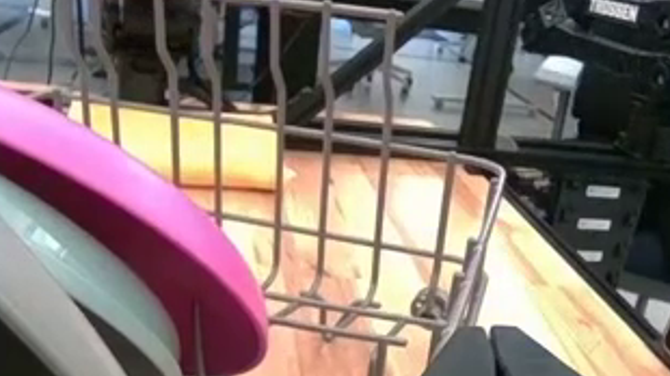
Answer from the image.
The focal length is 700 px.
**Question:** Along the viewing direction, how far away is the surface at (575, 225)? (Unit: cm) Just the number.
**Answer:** 89.8

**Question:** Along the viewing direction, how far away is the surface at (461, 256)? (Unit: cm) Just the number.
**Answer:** 55.3

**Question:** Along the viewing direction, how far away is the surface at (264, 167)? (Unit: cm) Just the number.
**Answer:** 68.1

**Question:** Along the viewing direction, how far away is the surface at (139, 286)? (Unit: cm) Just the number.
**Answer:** 22.0

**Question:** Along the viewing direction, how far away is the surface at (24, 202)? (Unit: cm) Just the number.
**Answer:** 19.9

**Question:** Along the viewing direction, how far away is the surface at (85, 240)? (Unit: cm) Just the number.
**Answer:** 21.1

